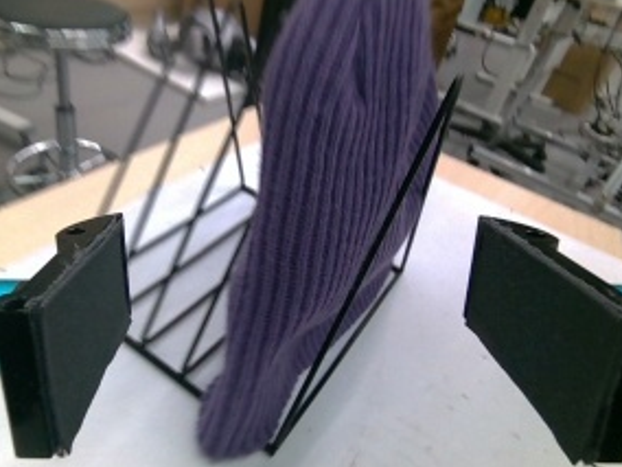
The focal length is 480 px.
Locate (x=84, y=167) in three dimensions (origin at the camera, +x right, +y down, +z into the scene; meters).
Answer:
(-0.649, -0.188, 1.283)

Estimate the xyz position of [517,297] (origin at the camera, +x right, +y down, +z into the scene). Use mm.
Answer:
(37, 12, 93)

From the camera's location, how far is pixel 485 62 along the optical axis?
295.5 centimetres

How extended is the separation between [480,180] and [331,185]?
45.4 cm

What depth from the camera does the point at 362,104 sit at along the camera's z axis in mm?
175

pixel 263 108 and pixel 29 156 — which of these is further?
pixel 29 156

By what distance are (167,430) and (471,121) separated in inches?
97.86

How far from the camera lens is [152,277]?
31.3 cm

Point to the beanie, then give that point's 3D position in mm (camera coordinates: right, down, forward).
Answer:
[336, 178], at (9, -20, 178)

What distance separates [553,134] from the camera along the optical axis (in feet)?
8.030

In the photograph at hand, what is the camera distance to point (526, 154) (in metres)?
2.216

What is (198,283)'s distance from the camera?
321 mm

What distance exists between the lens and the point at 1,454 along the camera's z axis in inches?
8.06

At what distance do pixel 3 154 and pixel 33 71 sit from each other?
0.721m

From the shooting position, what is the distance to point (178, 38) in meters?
2.154

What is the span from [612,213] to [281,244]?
6.648ft

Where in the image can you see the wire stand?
(193,277)

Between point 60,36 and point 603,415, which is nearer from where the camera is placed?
point 603,415

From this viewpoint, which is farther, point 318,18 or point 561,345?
point 318,18
